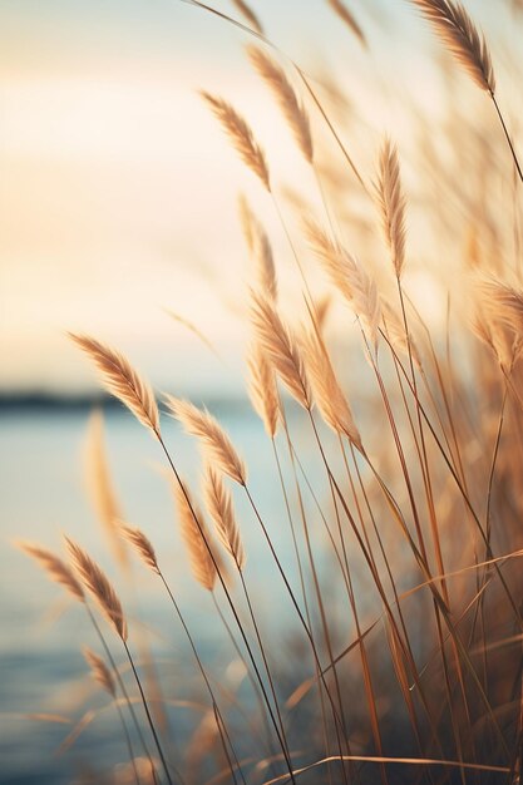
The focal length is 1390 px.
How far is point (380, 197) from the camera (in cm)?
88.9
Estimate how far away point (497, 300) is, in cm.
81.9
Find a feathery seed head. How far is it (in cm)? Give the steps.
Location: (98, 587)
Opposite edges: (67, 537), (127, 635)
Span in pixels = √((127 - 67)² + (635 - 537)²) = 115 px
Real span ≈ 7.5 cm
Depth = focal length × real span / span in pixels = 1390 × 7.5 / 115 = 90.7 cm
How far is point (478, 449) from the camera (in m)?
1.31
